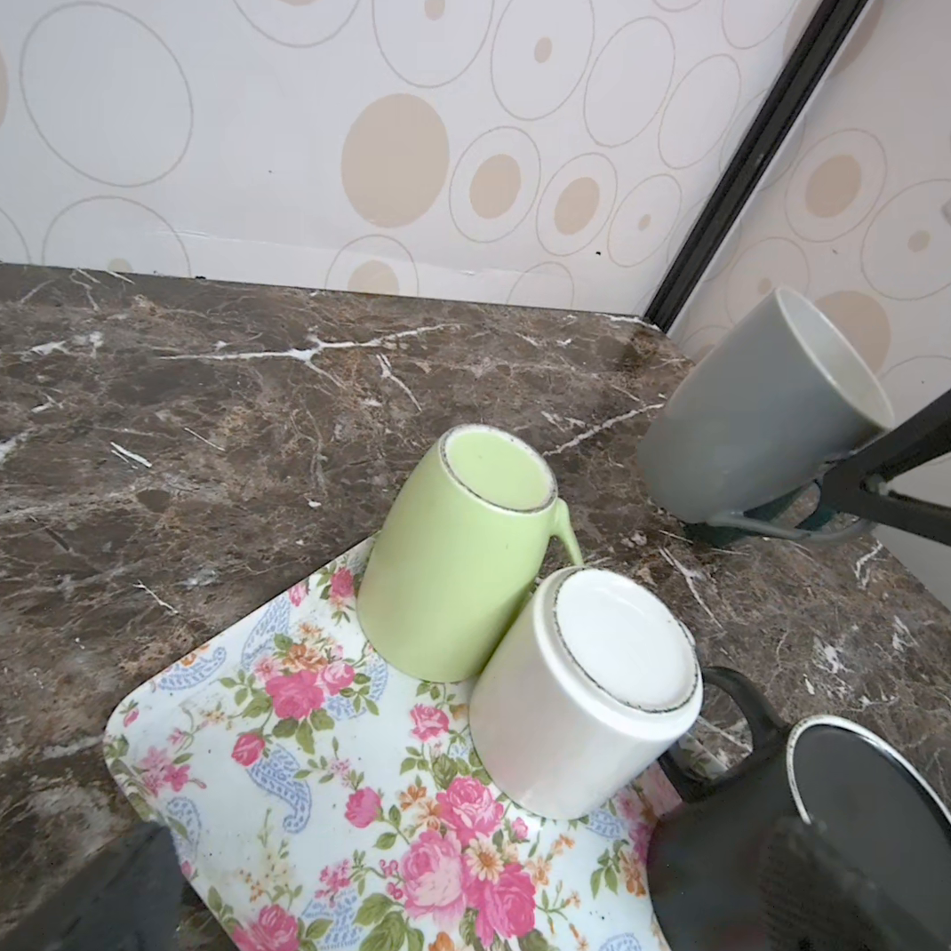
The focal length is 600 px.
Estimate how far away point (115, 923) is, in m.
0.079
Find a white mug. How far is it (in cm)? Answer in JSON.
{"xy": [581, 697], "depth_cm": 23.2}
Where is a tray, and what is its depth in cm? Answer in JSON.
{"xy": [212, 723], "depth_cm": 25.6}
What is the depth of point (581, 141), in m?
0.609
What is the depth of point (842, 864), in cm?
7.9
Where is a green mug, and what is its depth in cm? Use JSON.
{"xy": [452, 556], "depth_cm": 25.8}
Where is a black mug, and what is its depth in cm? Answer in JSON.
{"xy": [876, 796], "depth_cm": 22.9}
